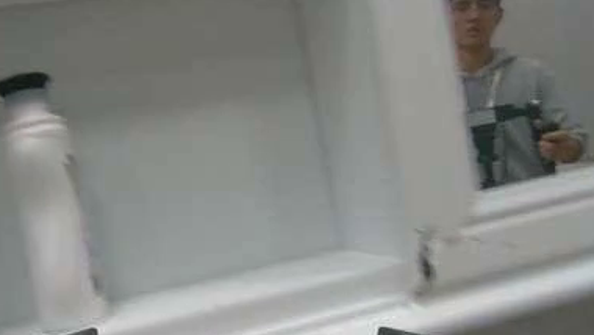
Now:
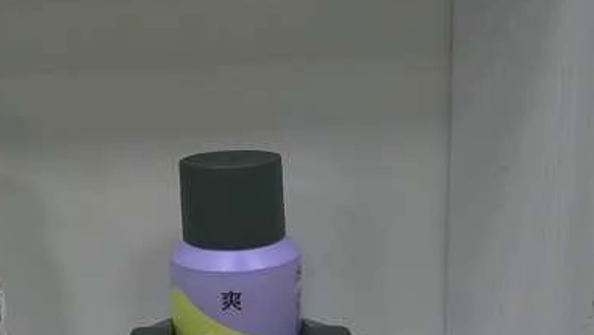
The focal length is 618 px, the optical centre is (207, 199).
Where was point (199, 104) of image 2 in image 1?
[170, 86]
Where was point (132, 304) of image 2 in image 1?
[145, 213]
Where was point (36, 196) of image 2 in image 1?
[79, 150]
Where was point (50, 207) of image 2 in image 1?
[88, 156]
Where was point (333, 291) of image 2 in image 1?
[264, 191]
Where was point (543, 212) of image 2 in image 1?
[362, 103]
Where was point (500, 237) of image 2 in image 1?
[348, 129]
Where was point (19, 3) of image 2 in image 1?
[59, 38]
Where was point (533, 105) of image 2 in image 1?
[347, 53]
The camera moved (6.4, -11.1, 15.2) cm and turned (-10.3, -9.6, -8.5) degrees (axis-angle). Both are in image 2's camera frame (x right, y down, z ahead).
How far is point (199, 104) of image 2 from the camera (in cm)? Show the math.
Same point in image 1: (170, 86)
Lens distortion: small
Corrected for the turn = (170, 86) rotated by (10.3, 9.6, 8.5) degrees = (301, -32)
Shift in y = -32 - 104 = -136 px
Pixels from centre = -32 - 199 = -231 px
Depth = (focal length * move down - pixels from centre * move ahead) / shift = (618 * (-11.1) - (-231) * 15.2) / (-136) = (-6859.8 - (-3511.2)) / (-136) = -3348.6 / (-136) = 24.6 cm
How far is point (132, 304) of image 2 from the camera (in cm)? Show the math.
Same point in image 1: (145, 213)
Lens distortion: small
Corrected for the turn = (145, 213) rotated by (10.3, 9.6, 8.5) degrees = (256, 100)
Shift in y = 100 - 304 = -204 px
Pixels from centre = 100 - 199 = -99 px
Depth = (focal length * move down - pixels from centre * move ahead) / shift = (618 * (-11.1) - (-99) * 15.2) / (-204) = (-6859.8 - (-1504.8)) / (-204) = -5355 / (-204) = 26.2 cm
